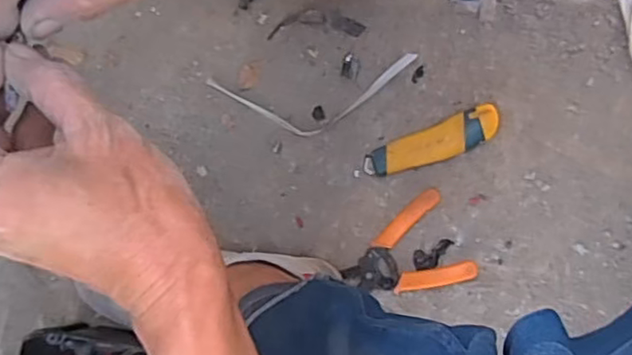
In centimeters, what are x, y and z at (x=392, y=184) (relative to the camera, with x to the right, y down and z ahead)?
(8.8, 0.7, 69.0)

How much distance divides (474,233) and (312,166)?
0.646 ft

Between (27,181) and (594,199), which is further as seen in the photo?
(594,199)

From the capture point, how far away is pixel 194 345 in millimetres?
282

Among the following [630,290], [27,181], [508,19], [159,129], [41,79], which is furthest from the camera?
[159,129]

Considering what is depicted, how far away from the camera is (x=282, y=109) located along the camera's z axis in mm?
725

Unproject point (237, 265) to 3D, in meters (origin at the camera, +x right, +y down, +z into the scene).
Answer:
(-0.073, 0.085, 0.633)

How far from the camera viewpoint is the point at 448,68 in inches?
27.11

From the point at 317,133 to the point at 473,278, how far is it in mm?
237

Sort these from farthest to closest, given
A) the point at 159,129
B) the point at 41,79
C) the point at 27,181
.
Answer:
the point at 159,129
the point at 41,79
the point at 27,181

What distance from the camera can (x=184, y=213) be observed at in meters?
0.298

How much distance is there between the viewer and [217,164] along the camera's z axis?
73.2 cm

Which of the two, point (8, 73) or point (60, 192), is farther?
point (8, 73)

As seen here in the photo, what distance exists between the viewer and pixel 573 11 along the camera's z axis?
66.5 cm

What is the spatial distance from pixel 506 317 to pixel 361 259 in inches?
6.64

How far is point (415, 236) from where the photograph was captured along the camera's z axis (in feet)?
2.228

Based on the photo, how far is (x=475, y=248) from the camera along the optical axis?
2.175 ft

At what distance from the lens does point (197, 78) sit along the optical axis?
75.7cm

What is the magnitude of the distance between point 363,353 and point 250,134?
0.360 m

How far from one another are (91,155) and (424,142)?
0.438 meters

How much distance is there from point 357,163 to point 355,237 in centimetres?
8.3

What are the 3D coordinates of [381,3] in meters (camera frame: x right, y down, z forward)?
(0.079, -0.205, 0.719)

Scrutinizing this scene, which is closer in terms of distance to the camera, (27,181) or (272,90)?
(27,181)
